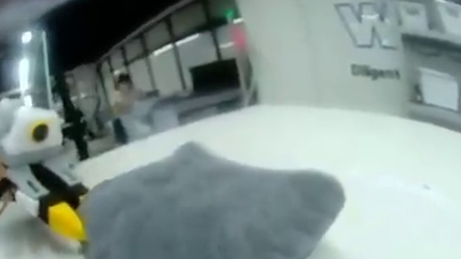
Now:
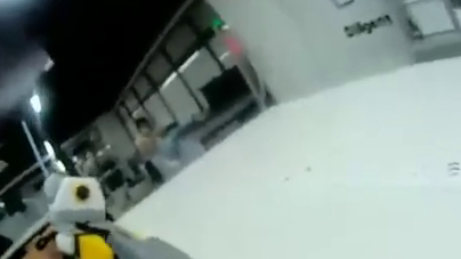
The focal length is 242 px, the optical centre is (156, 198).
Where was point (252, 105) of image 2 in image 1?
[236, 98]
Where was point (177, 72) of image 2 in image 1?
[173, 45]
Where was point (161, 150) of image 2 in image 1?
[134, 112]
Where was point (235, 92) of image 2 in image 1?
[223, 82]
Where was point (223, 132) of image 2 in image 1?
[200, 114]
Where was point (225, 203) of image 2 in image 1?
[227, 160]
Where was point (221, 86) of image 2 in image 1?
[212, 72]
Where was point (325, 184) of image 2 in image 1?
[323, 167]
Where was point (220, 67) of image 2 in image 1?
[217, 55]
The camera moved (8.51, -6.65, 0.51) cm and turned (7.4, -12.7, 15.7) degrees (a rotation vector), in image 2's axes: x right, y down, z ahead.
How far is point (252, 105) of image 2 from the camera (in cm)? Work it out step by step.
Match in image 1: (236, 98)
Lens distortion: too large to triangulate
Depth ≈ 236.0 cm
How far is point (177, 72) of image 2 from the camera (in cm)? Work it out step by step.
Match in image 1: (173, 45)
Lens distortion: too large to triangulate
Depth ≈ 416.0 cm
